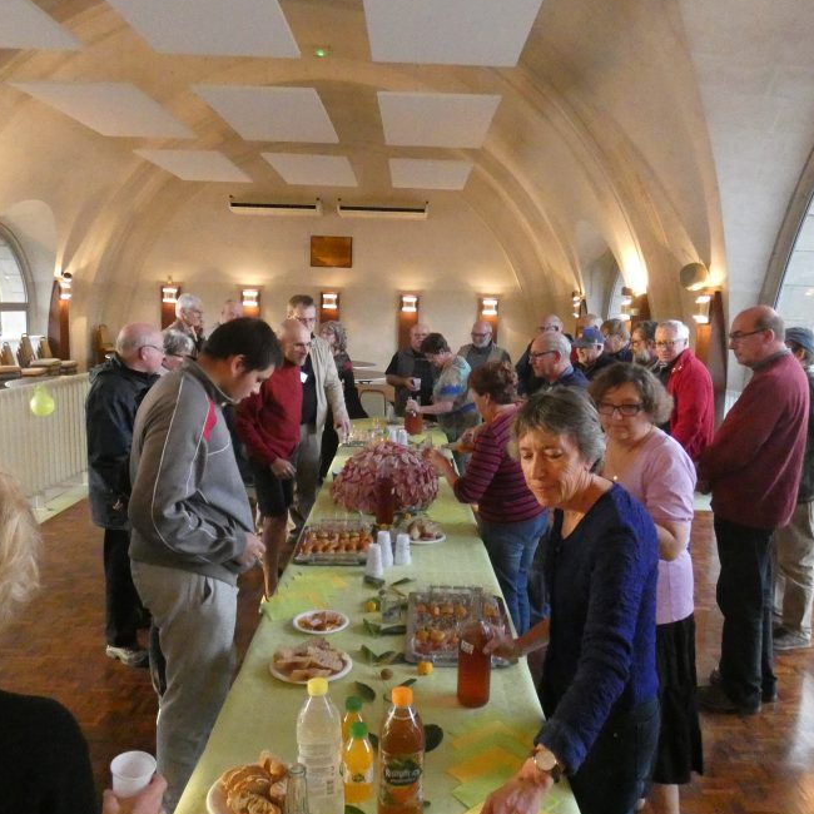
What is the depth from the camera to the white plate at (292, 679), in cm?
203.1
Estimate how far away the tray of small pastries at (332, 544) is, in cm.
305.5
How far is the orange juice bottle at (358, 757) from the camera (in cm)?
157.0
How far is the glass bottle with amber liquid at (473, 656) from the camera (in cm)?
192.1
